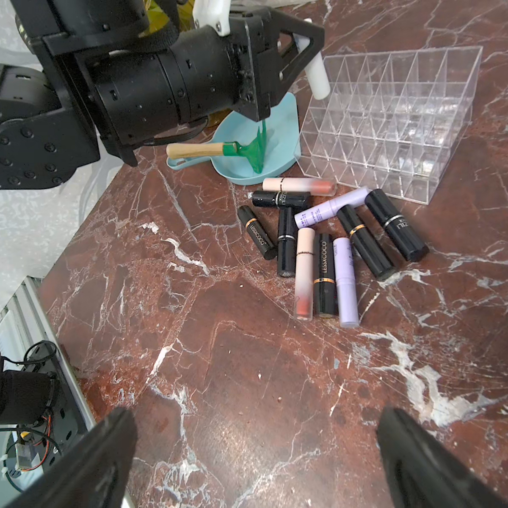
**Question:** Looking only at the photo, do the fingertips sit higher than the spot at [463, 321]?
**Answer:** No

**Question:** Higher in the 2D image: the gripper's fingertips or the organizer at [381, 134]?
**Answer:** The organizer at [381, 134]

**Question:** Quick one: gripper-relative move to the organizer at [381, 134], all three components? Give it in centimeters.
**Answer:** Right 13.1 centimeters; up 6.0 centimeters; forward 26.2 centimeters

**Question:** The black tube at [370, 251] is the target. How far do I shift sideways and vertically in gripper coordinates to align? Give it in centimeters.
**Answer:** Right 10.5 centimeters; down 2.7 centimeters

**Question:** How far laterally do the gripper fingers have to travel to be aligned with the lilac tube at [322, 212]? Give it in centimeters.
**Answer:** Right 7.1 centimeters

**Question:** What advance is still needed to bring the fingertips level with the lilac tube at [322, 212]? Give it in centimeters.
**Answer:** 23.6 centimeters

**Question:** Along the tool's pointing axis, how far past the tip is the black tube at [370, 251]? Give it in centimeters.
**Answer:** 17.7 centimeters

